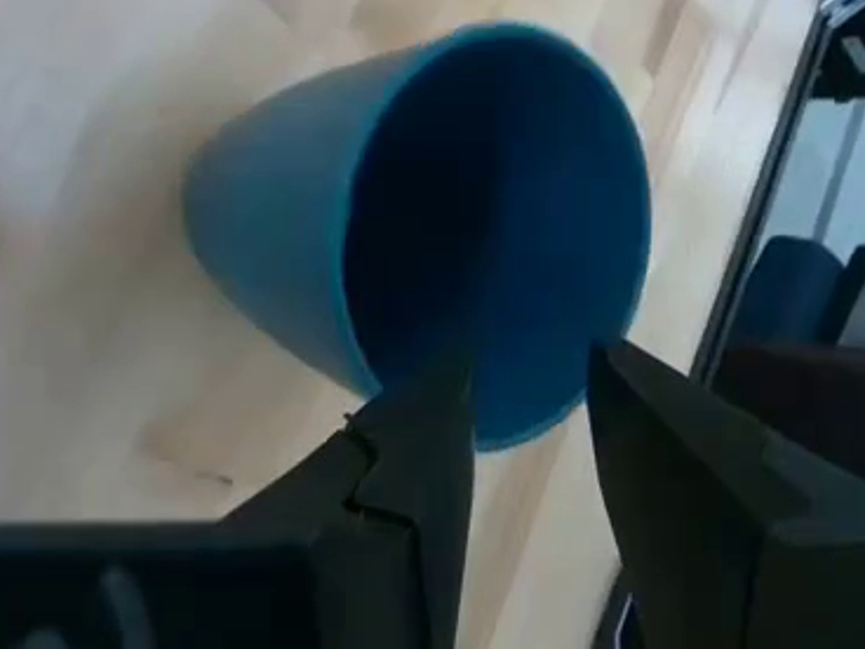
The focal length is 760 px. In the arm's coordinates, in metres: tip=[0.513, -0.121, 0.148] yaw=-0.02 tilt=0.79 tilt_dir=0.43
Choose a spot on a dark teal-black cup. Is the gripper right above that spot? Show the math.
Dark teal-black cup: pixel (414, 250)
Spot straight below the gripper: (187, 295)
Error right in the picture ≈ 0.043 m
Error up in the picture ≈ 0.012 m
Picture right, in the arm's axes = (cos(yaw), sin(yaw)) = (cos(-0.02), sin(-0.02)) = (1.000, -0.020)
Picture up, in the arm's axes = (-sin(yaw), cos(yaw)) = (0.020, 1.000)
Move = error right × picture right + error up × picture up = 0.043 × (1.000, -0.020) + 0.012 × (0.020, 1.000) = (0.043, 0.011) m
New position = tip + move = (0.513, -0.121) + (0.043, 0.011) = (0.556, -0.110) m
Distance to move = √(0.043² + 0.011²) = 0.044 m
Lined up (within 0.02 m)? 0.044 ≥ 0.02, so no
